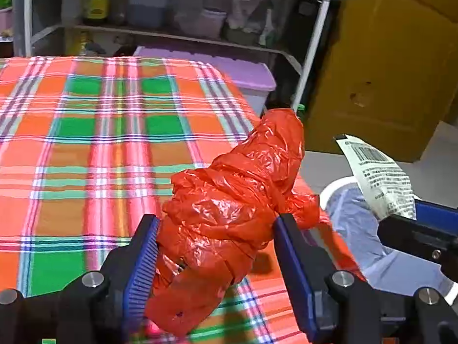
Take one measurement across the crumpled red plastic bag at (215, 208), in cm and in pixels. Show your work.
Real span ≈ 4.6 cm
Endpoints: (186, 170), (254, 258)
Span in the image = √((254 − 186)² + (258 − 170)²) = 111 px
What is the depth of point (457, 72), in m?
1.16
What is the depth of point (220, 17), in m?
1.17
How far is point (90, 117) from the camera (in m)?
0.35
